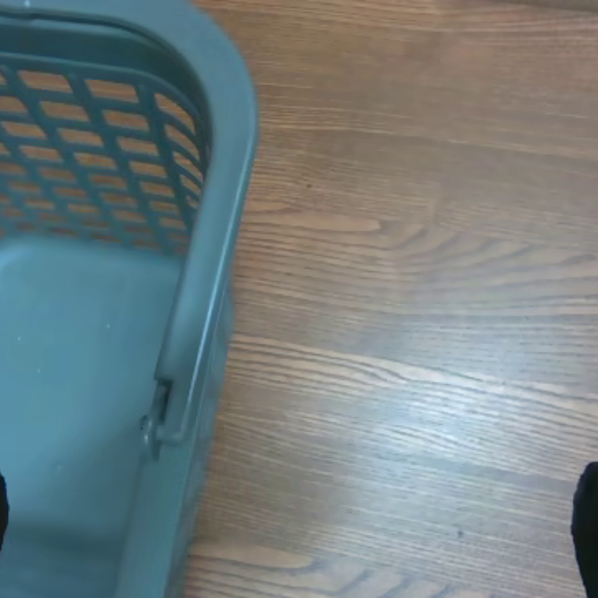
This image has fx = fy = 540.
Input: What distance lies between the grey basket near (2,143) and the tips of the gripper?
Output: About 12.2 inches.
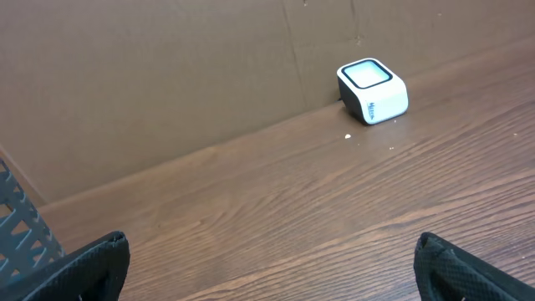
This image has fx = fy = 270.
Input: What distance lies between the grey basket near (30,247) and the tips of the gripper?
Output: About 10.1 inches.
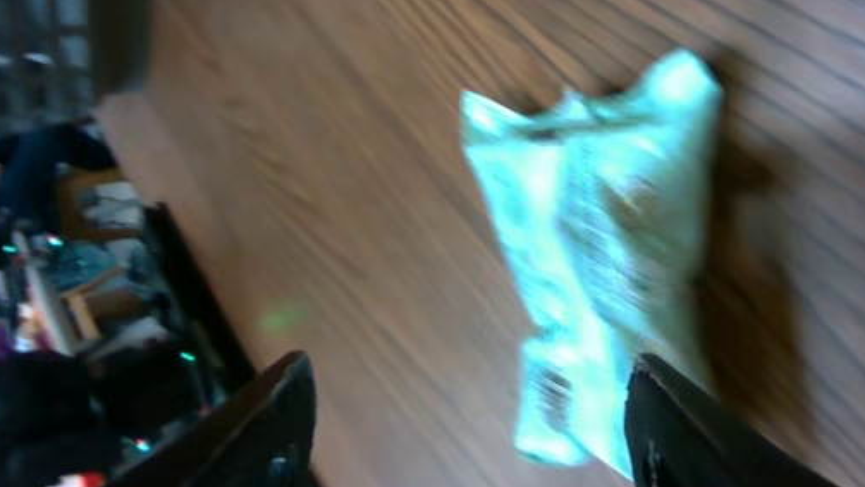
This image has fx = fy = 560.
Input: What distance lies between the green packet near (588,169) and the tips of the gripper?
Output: About 2.6 inches.
